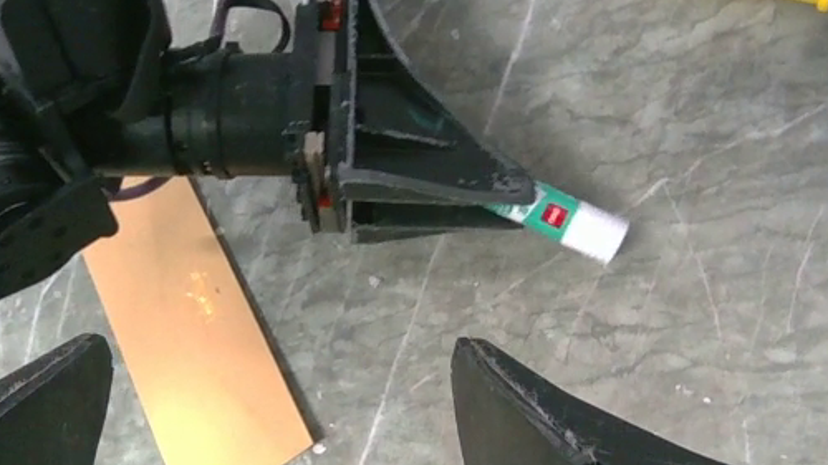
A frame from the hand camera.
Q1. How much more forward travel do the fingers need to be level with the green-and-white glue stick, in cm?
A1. 12.7 cm

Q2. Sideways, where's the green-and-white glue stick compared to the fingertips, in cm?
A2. Right: 11.4 cm

